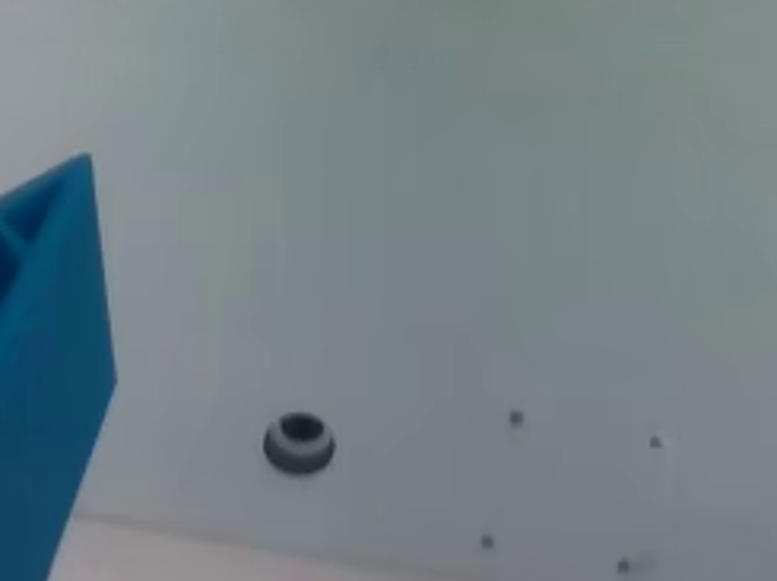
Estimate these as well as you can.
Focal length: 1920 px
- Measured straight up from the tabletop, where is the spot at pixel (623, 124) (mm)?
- 0 millimeters.
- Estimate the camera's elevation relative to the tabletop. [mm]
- 423 millimeters.
